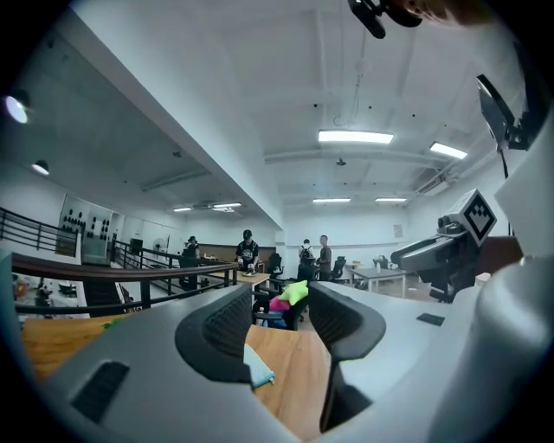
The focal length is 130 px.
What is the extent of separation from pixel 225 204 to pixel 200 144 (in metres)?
3.814

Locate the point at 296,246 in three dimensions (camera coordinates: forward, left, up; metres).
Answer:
(5.108, -0.728, -1.041)

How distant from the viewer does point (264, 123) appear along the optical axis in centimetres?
222.7

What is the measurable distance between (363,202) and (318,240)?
2445 mm

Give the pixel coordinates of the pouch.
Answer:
(257, 368)

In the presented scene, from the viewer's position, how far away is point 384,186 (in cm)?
394.3

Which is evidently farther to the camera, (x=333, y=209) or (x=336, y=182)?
(x=333, y=209)

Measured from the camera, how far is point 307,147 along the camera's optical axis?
283.3cm

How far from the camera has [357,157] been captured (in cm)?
267.8

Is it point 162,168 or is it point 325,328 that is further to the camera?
point 162,168

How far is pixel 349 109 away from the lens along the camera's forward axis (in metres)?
1.787

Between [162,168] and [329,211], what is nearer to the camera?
[162,168]

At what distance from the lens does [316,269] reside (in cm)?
134.8

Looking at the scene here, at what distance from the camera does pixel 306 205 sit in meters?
5.360

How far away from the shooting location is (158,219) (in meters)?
4.581

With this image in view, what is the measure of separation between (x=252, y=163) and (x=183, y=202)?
4778 millimetres

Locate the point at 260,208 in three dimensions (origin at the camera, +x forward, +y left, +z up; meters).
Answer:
(2.909, 0.406, 0.251)

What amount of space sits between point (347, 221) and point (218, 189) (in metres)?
5.153
